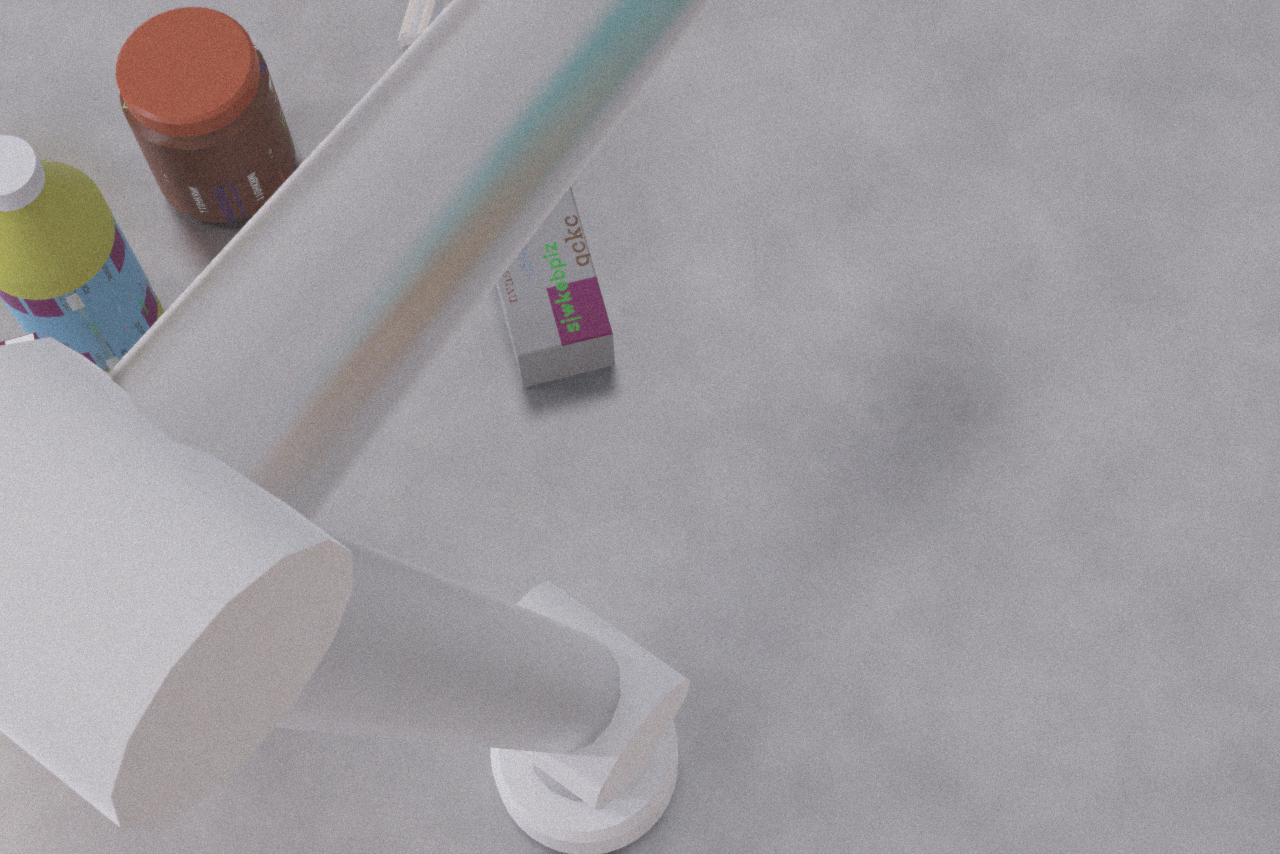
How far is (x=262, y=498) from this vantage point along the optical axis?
33.8cm

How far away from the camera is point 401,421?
3.052ft

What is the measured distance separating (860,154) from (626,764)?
1.276 ft

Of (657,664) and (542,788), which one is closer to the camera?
(657,664)

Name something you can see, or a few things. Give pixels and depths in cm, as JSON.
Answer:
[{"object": "bottle", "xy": [68, 259], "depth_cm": 84.0}]

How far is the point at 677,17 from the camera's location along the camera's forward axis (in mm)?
459

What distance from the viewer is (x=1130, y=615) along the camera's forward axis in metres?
0.884

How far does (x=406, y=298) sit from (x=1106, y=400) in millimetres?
613

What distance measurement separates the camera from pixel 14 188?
0.805m

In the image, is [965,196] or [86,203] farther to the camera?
[965,196]

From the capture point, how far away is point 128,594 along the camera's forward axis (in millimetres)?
315

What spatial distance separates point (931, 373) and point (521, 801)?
0.967 feet

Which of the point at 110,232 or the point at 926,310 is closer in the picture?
the point at 110,232

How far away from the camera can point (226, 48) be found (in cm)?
90.5

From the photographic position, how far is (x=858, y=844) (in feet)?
2.770

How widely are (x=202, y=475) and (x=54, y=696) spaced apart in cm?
4.6

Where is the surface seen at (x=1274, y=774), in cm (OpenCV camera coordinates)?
(28.5, 15.6, 85.4)

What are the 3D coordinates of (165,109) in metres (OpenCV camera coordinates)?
(-0.223, -0.149, 0.891)
